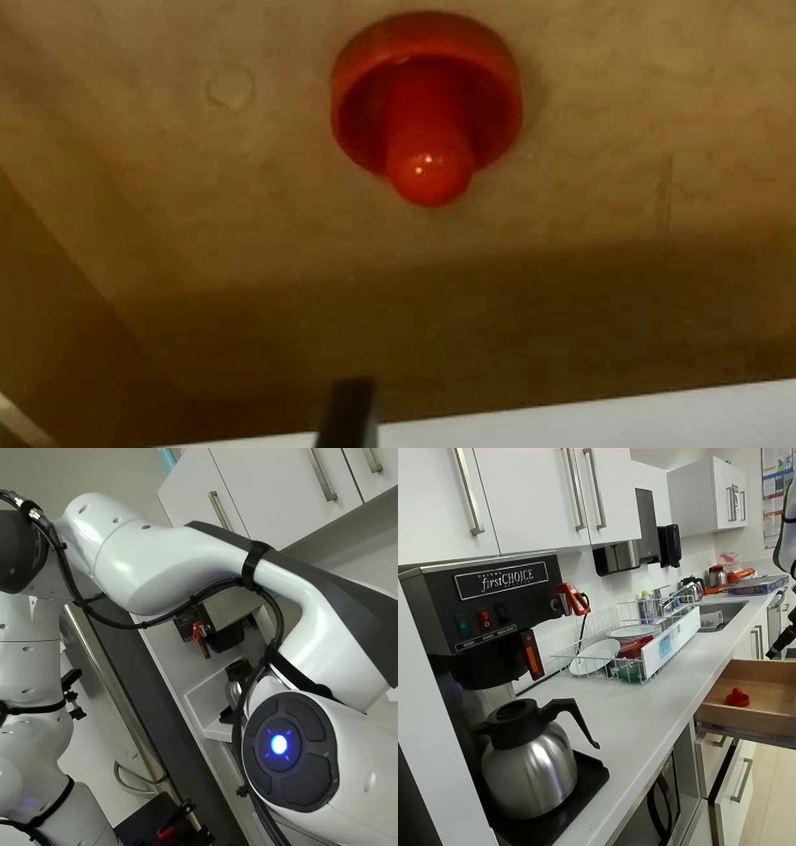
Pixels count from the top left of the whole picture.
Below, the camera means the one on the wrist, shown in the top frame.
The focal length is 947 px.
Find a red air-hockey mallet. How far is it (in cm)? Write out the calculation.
Pixel: (428, 107)
Edges: (358, 164), (492, 30)
Size in the image = sqrt((492 - 358)^2 + (164 - 30)^2) = 190 px
Physical size ≈ 7.5 cm
Distance = focal length * physical size / size in the image = 947 * 7.5 / 190 = 37.4 cm
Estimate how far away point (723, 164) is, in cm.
42.7
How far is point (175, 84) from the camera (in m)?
0.370
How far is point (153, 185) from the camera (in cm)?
41.7
